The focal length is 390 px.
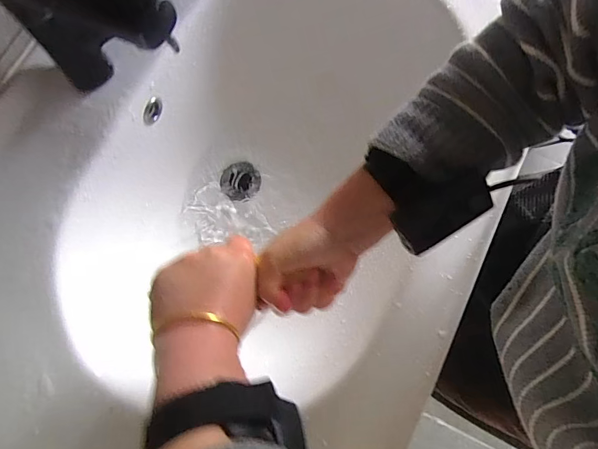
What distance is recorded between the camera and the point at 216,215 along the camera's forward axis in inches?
21.83

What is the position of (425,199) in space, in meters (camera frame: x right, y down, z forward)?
(0.091, -0.018, 0.280)

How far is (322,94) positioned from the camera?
0.555m

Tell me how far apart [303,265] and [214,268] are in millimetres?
70

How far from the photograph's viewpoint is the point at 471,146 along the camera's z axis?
0.272 meters

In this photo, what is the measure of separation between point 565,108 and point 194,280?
0.280 meters

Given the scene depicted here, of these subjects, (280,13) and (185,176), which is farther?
(185,176)

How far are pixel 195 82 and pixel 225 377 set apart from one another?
40.2 centimetres

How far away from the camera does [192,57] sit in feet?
1.584

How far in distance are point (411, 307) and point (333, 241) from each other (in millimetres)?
124

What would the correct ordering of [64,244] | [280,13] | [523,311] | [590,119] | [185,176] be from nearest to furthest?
[590,119] < [523,311] < [64,244] < [280,13] < [185,176]

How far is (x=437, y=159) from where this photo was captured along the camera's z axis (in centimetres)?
27.3

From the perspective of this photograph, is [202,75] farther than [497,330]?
Yes

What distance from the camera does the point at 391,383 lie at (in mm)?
361

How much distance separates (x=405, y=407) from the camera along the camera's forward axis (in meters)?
0.357

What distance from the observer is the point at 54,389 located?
363mm

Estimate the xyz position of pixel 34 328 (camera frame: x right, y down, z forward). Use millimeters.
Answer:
(-256, 101, 377)

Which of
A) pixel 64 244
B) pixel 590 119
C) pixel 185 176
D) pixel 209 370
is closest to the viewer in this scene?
pixel 209 370

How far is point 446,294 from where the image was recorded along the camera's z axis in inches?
14.89

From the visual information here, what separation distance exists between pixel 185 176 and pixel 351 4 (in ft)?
1.023

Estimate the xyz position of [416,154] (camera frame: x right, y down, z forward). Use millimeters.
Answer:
(82, -49, 274)

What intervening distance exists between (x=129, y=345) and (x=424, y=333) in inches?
11.77

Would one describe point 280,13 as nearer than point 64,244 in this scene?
No
